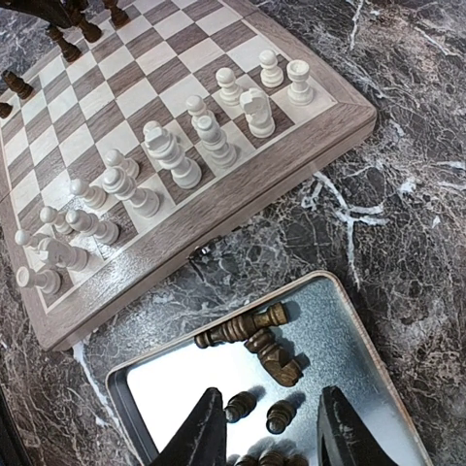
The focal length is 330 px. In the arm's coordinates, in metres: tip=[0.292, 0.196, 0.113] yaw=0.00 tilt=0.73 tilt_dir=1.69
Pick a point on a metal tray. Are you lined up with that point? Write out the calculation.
Metal tray: pixel (377, 358)
Where the gripper would land, going straight down: (288, 368)
Offset right in the image ≈ 0.051 m
Offset up in the image ≈ 0.003 m
Image right, in the arm's axes = (cos(yaw), sin(yaw)) = (cos(0.00), sin(0.00)) = (1.000, 0.000)
Image up, in the arm's axes = (-sin(yaw), cos(yaw)) = (0.000, 1.000)
Move = offset right × image right + offset up × image up = 0.051 × (1.000, 0.000) + 0.003 × (0.000, 1.000) = (0.051, 0.003) m
Target = tip + move = (0.292, 0.196) + (0.051, 0.003) = (0.343, 0.199) m
Distance to move = √(0.051² + 0.003²) = 0.051 m
Lined up (within 0.02 m)? 0.051 ≥ 0.02, so no
